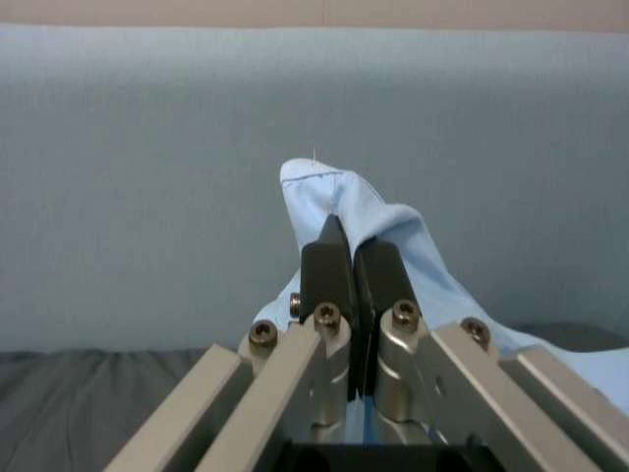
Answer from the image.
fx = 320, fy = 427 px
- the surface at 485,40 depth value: 45.5 cm
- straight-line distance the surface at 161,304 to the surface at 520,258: 62.9 cm
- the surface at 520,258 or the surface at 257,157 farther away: the surface at 520,258
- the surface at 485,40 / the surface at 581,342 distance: 44.6 cm
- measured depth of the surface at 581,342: 57.5 cm
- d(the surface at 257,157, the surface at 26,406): 42.9 cm
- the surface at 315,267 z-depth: 11.3 cm
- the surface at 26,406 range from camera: 45.7 cm
